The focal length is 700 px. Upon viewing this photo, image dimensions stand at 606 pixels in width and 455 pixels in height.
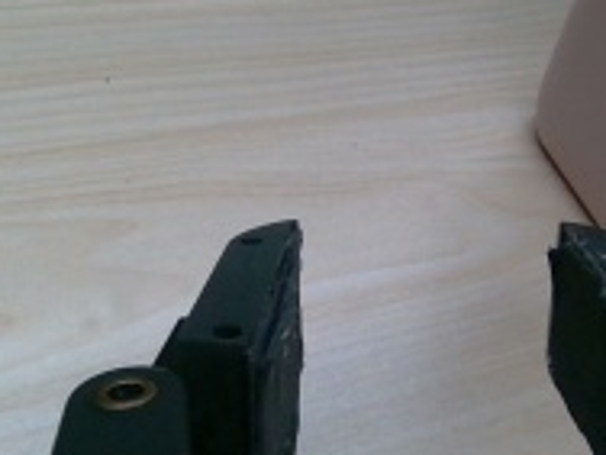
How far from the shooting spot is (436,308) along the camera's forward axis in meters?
0.175

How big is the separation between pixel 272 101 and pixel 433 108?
51 millimetres

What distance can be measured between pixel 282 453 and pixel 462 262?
11.0 cm

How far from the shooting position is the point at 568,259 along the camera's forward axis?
0.308 ft

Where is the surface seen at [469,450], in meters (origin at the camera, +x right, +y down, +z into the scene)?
(0.037, 0.050, 0.152)

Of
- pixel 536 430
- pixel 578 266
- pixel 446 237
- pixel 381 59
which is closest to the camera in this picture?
pixel 578 266

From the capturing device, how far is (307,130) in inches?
8.33

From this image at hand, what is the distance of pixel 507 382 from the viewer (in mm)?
162

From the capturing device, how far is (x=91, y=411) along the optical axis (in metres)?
0.068

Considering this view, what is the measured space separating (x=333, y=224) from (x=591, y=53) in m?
0.082

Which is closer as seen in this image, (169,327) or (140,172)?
(169,327)

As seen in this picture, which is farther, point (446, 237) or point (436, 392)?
point (446, 237)

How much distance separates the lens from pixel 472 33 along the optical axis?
9.77 inches

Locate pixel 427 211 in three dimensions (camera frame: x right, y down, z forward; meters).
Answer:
(0.035, -0.004, 0.195)

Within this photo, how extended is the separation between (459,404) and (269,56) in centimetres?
13.1

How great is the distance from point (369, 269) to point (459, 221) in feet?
0.104

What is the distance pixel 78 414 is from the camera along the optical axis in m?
0.068

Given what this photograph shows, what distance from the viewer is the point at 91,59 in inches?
8.91

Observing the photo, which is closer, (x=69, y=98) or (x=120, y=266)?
(x=120, y=266)

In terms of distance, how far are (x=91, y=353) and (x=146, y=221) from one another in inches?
1.55

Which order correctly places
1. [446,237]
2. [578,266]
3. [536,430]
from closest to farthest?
[578,266] < [536,430] < [446,237]

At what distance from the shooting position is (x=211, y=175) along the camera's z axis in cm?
19.8

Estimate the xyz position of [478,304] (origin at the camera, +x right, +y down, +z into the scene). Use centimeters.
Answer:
(4.5, 2.0, 17.6)
